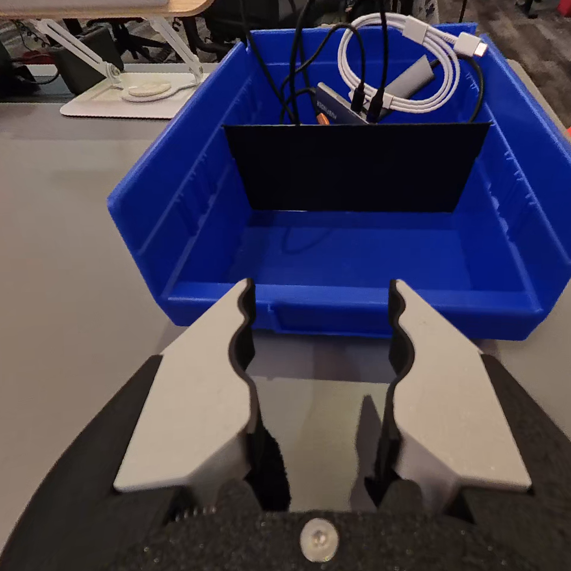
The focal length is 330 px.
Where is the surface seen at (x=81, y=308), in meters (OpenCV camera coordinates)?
(-0.149, 0.020, 0.266)

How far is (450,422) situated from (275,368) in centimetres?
14.9

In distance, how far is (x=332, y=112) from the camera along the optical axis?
12.45 inches

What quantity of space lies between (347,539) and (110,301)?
26.2cm

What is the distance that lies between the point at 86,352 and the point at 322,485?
0.179 meters

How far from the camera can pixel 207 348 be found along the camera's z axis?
95 millimetres

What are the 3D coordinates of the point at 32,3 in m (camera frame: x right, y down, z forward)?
(-0.258, -0.291, 0.411)

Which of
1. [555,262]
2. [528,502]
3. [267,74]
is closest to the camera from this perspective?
[528,502]

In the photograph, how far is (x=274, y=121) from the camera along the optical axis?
1.221ft

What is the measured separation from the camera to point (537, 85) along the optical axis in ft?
6.673

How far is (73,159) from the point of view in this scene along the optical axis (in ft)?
1.437

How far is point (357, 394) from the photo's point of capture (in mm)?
185

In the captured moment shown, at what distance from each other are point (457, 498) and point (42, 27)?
0.626 meters

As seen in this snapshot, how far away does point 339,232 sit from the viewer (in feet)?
0.934

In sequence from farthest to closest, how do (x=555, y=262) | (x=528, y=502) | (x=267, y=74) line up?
(x=267, y=74) → (x=555, y=262) → (x=528, y=502)

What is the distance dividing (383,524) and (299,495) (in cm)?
12.8

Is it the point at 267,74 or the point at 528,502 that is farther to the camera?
the point at 267,74

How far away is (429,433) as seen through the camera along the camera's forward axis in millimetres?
63

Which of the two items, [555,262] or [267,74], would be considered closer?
[555,262]

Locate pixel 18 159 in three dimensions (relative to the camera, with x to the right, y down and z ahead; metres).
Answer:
(-0.314, -0.146, 0.456)

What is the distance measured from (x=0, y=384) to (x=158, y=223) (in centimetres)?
15.3

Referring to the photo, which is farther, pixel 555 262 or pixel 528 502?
pixel 555 262

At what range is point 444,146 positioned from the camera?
0.782 ft
